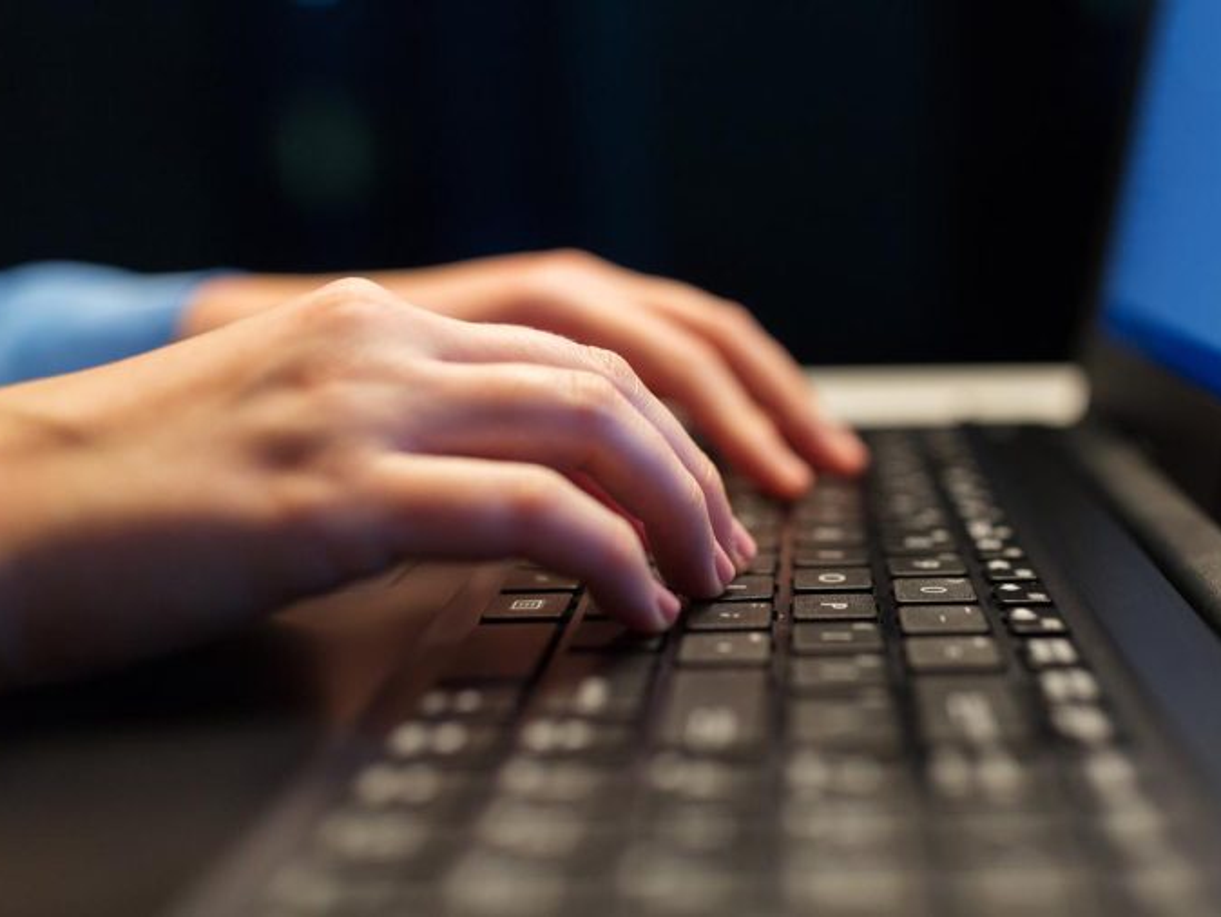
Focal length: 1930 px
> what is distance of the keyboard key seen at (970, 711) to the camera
roughly 10.3 in
